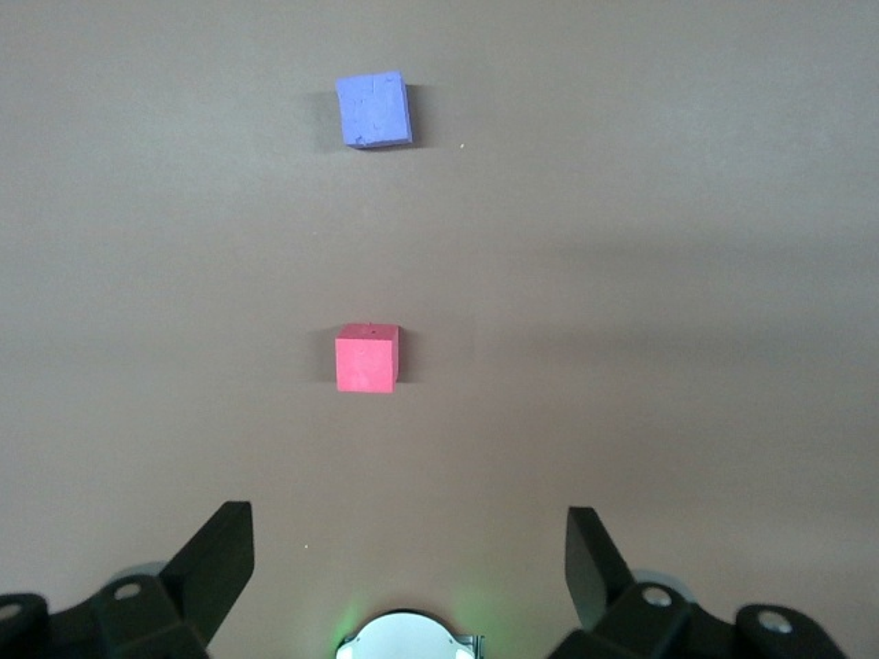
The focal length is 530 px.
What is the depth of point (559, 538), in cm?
68.2
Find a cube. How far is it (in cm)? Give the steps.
Pixel: (374, 103)
Endpoints: (369, 74), (378, 146)
Size in pixels = sqrt((378 - 369)^2 + (146 - 74)^2) = 73 px
Actual size: about 6.4 cm
Distance = focal length * actual size / size in pixels = 530 * 6.4 / 73 = 46.5 cm
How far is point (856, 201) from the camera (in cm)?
56.2
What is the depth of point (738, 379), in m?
0.619
